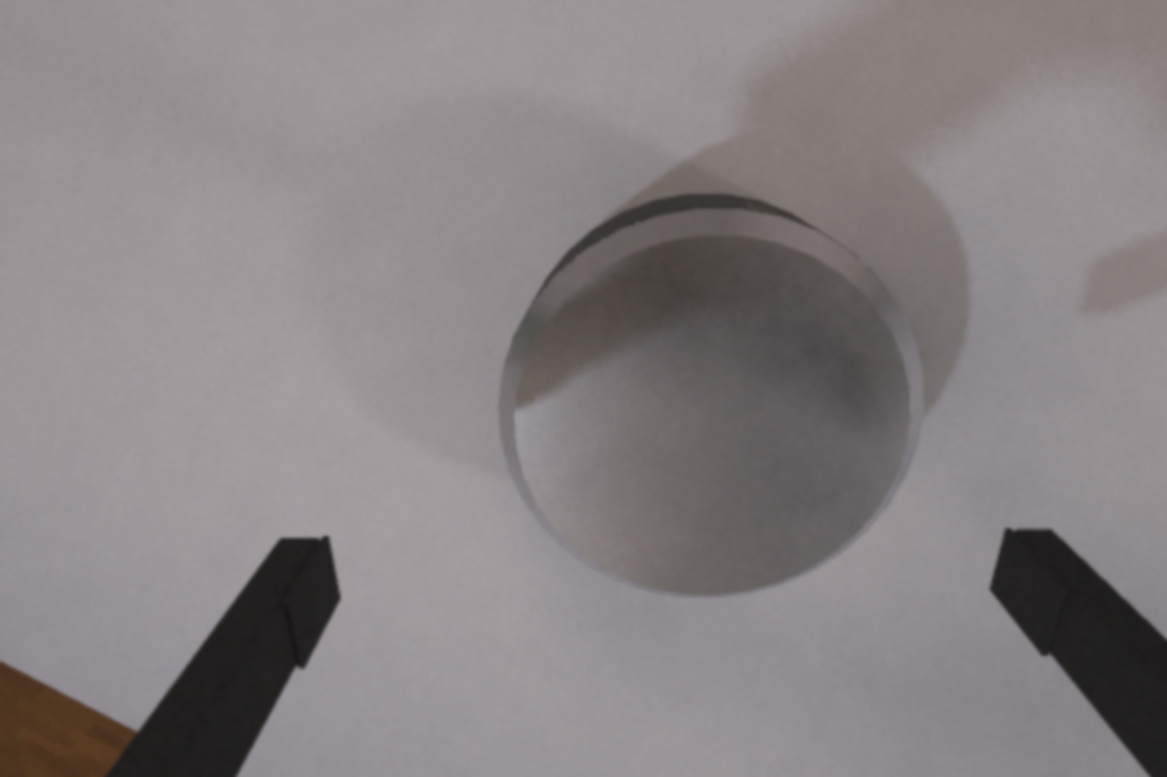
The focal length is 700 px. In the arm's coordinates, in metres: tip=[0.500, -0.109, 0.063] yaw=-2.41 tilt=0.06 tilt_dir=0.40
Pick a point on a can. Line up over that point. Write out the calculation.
Can: at (710, 398)
Going straight down, the gripper lands at: (663, 455)
Offset right in the image: about 0.009 m
Offset up in the image: about 0.012 m
Image right, in the arm's axes = (cos(yaw), sin(yaw)) = (cos(-2.41), sin(-2.41)) = (-0.744, -0.668)
Image up, in the arm's axes = (-sin(yaw), cos(yaw)) = (0.668, -0.744)
Move = offset right * image right + offset up * image up = 0.009 * (-0.744, -0.668) + 0.012 * (0.668, -0.744) = (0.001, -0.015) m
Goal = tip + move = (0.500, -0.109) + (0.001, -0.015) = (0.501, -0.124) m
Distance to move = sqrt(0.001^2 + (-0.015)^2) = 0.015 m
Lined up before the move (within 0.02 m)? 0.015 < 0.02, so yes
